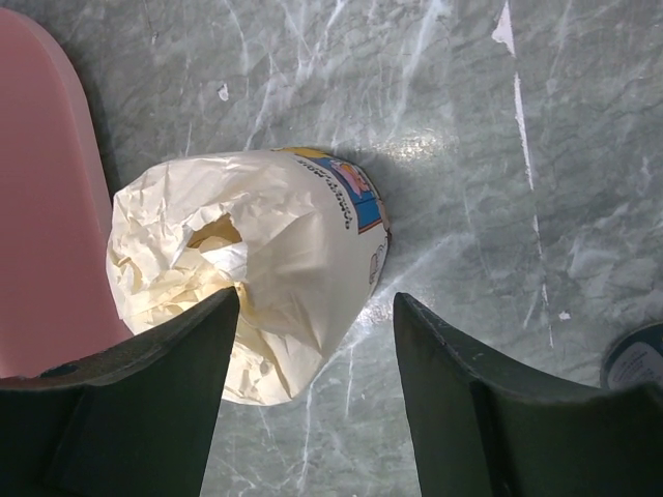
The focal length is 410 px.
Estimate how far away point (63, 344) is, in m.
0.35
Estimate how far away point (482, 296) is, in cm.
24.8
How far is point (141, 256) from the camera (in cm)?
16.3
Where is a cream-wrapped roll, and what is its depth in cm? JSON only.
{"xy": [284, 225], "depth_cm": 15.4}
